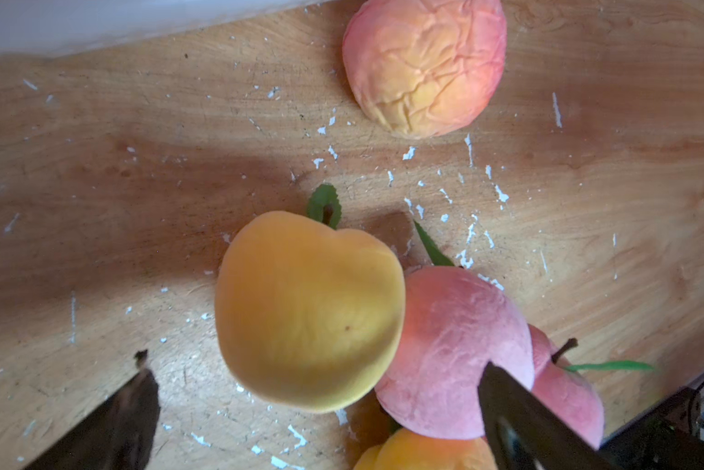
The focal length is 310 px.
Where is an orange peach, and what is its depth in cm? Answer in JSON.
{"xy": [426, 35], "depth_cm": 12.4}
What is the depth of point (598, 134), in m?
0.275
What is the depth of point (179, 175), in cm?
14.6
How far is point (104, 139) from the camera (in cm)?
13.4
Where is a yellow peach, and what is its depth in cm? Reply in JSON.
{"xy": [310, 283], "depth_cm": 10.0}
